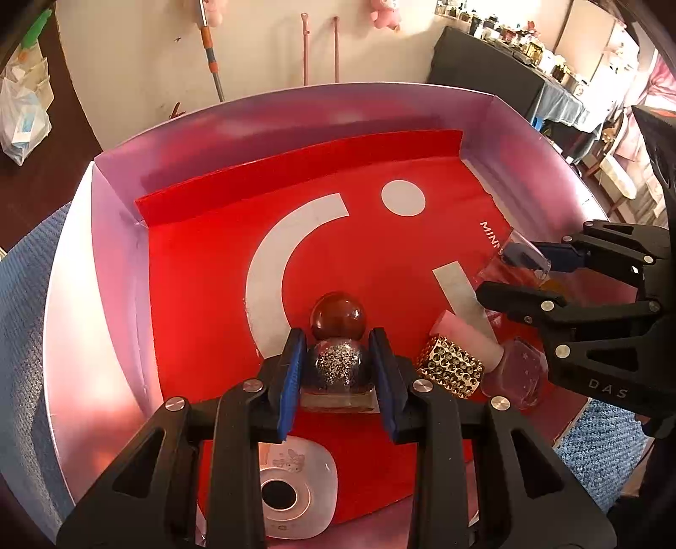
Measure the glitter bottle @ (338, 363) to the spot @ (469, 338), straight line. The spot @ (469, 338) lies at a distance from the glitter bottle @ (338, 363) of about 6.8 cm.
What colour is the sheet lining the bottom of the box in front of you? Red, with white markings
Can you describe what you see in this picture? Two black grippers reach into a pink box with a printed lining, one with its jaws around a small glittery bottle with a round cap, while other small bottles lie to the right and a cluttered room shows behind.
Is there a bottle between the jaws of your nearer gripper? Yes, there is
